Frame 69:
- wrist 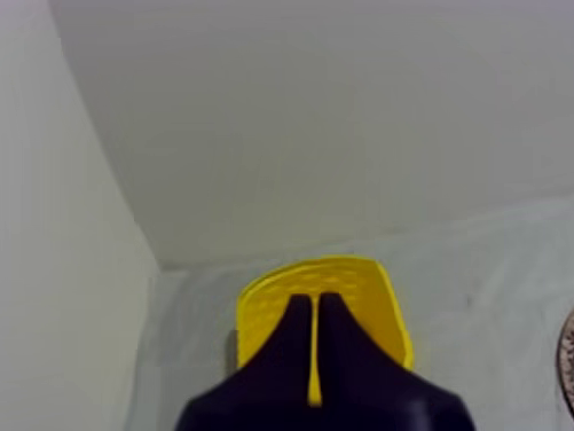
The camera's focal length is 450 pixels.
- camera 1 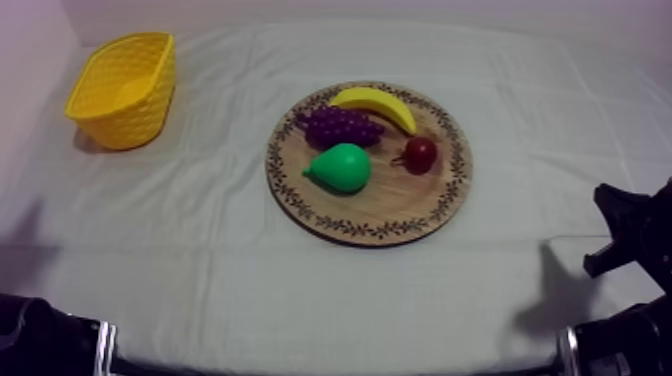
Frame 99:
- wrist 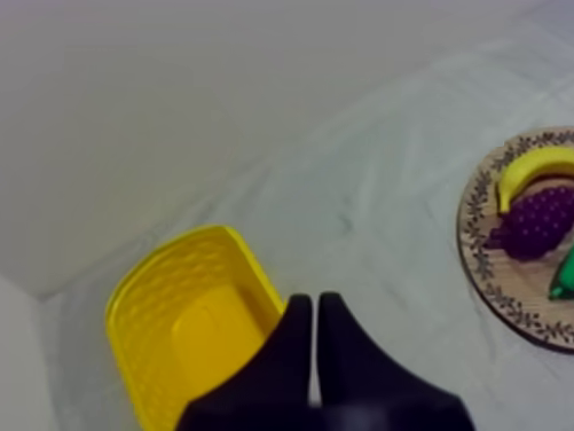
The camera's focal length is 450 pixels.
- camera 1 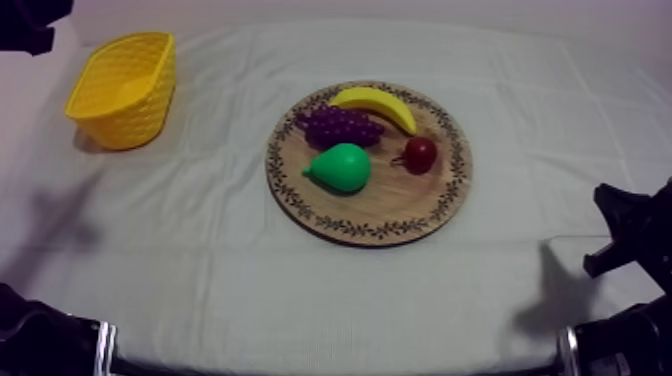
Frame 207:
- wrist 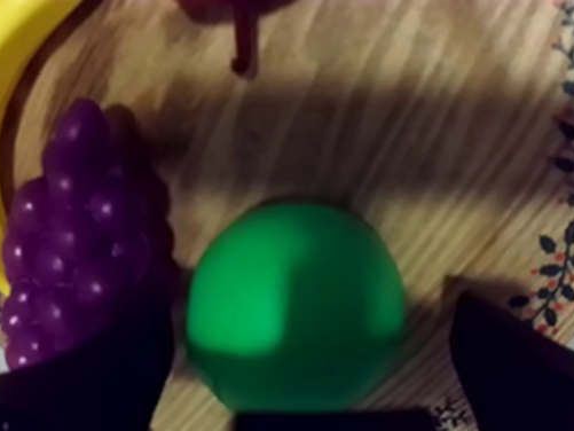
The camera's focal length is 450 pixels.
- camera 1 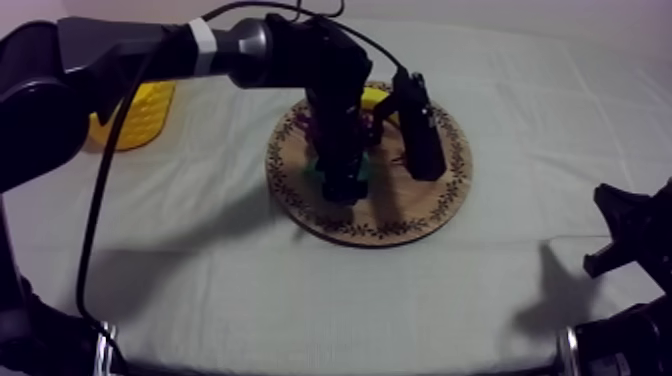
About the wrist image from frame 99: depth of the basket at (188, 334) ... 57 centimetres.
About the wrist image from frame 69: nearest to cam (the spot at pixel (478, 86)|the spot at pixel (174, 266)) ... The spot at pixel (478, 86).
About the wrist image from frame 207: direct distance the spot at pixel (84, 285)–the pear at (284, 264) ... 7 centimetres.
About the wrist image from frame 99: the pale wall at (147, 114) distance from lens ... 58 centimetres.
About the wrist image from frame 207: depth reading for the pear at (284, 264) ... 11 centimetres.
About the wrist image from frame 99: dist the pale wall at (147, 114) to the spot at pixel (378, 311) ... 40 centimetres.
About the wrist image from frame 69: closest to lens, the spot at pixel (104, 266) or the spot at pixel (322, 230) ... The spot at pixel (104, 266).
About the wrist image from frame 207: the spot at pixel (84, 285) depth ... 13 centimetres.
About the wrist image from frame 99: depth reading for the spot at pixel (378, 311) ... 51 centimetres.
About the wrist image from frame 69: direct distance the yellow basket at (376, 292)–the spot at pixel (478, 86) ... 36 centimetres.
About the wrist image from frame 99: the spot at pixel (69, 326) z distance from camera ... 65 centimetres.
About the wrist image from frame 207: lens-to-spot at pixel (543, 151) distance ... 13 centimetres.
